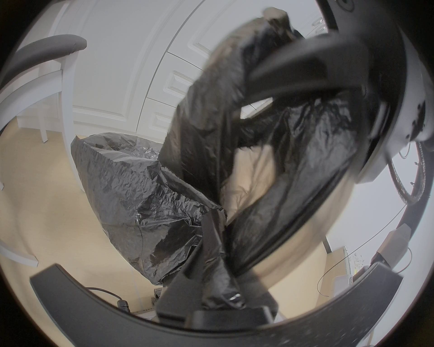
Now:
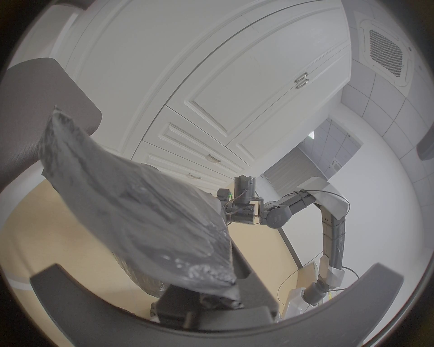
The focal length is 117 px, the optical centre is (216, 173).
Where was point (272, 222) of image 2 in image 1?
moved
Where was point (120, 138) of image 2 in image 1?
[123, 99]
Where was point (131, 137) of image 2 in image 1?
[134, 95]
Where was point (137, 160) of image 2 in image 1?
[145, 123]
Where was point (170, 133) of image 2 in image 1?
[177, 85]
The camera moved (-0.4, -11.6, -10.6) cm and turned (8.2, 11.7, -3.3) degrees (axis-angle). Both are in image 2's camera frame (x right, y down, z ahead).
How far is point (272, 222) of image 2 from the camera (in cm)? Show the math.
Match in image 1: it moved, so can't triangulate
Estimated depth ≈ 25.2 cm
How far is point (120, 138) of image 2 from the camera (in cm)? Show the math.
Match in image 1: (123, 99)
Lens distortion: too large to triangulate
Estimated depth ≈ 39.0 cm
